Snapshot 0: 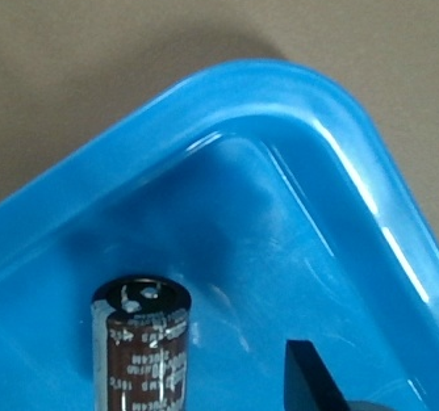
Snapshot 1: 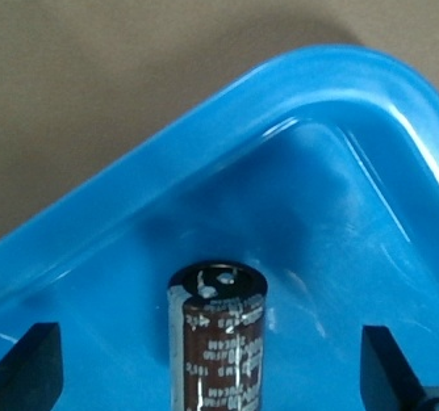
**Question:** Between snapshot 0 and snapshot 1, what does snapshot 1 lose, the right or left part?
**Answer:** right

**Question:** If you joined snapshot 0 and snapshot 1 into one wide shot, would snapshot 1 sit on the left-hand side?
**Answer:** yes

